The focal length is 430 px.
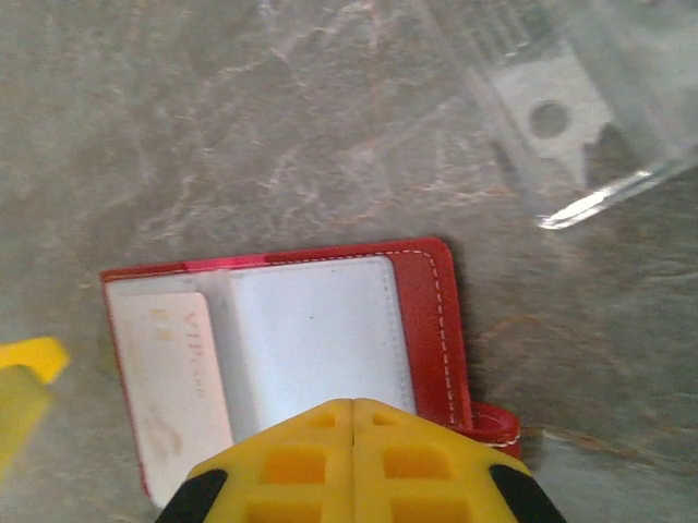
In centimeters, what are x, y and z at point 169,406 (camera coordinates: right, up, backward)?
(-6.7, -5.4, -15.5)

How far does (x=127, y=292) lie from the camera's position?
0.166 m

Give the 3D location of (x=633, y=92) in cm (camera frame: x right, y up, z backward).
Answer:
(5.1, 3.0, -7.7)

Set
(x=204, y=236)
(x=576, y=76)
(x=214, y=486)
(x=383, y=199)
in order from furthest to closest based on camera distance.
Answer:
(x=204, y=236)
(x=383, y=199)
(x=576, y=76)
(x=214, y=486)

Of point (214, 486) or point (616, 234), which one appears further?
point (616, 234)

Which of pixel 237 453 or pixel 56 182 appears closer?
pixel 237 453

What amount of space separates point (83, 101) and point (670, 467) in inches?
9.06

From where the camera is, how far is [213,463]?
0.066 metres

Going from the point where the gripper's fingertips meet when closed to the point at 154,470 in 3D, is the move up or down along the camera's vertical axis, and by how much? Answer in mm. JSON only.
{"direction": "down", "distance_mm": 51}

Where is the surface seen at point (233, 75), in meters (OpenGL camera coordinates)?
(-0.037, 0.056, -0.130)

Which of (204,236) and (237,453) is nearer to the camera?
(237,453)

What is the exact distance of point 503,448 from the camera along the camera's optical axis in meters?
0.095

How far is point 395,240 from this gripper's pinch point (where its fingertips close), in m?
0.044

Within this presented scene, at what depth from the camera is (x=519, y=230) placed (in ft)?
0.300

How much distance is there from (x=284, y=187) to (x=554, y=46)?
3.03 inches

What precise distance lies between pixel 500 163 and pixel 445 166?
12 mm

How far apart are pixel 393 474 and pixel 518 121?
72 mm

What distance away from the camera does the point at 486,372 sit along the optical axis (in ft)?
0.330

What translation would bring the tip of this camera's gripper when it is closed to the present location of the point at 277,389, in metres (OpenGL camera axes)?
(-0.023, -0.003, -0.031)

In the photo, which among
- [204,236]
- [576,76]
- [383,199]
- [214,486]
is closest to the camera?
[214,486]

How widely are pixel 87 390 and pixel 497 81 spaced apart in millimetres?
244

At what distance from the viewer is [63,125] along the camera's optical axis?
0.634 feet

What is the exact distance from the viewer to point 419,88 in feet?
0.324

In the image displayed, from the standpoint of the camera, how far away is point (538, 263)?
9.0 cm

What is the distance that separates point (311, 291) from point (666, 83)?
0.088 m

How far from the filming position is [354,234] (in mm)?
115

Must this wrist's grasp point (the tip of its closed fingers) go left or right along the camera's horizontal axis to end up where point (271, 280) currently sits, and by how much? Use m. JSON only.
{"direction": "left", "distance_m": 0.024}
